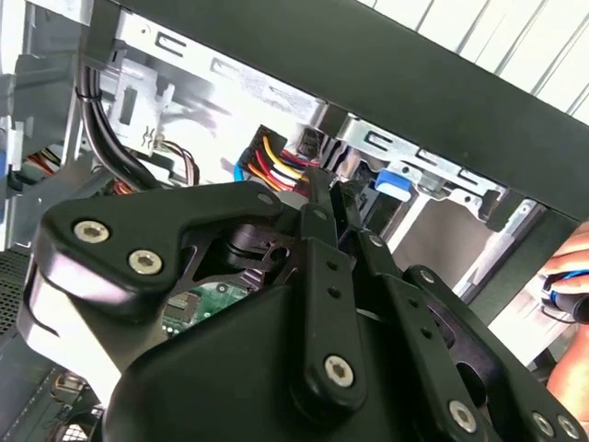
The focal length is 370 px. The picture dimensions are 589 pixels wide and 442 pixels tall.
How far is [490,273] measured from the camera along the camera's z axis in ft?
0.597

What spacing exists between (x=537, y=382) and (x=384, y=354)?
0.139 feet

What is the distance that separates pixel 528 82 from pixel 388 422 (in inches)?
13.24

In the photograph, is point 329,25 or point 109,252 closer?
point 109,252

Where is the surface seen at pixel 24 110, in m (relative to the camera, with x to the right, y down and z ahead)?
(-0.177, -0.071, 0.236)

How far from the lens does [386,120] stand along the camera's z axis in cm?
14.6

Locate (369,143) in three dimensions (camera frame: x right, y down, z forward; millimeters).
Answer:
(33, -32, 156)

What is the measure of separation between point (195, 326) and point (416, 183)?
0.445ft

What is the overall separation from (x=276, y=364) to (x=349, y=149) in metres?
0.155

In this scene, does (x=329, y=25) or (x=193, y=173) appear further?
(x=193, y=173)

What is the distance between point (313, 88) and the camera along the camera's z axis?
0.141 m

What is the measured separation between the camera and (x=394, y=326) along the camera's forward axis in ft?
0.290

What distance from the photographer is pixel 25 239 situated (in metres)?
0.202

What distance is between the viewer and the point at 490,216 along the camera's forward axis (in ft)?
0.564

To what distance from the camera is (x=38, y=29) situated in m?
0.150

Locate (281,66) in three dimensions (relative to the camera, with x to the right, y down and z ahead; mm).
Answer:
(-5, -58, 138)

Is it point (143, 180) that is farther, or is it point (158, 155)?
point (158, 155)

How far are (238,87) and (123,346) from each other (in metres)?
0.110

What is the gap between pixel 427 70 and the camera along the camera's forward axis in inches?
5.42

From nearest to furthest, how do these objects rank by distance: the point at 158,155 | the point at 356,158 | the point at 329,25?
the point at 329,25, the point at 356,158, the point at 158,155

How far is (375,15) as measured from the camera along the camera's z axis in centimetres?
13.0

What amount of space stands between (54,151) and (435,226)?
1.031 ft

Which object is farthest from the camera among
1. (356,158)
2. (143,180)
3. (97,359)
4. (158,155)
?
(158,155)
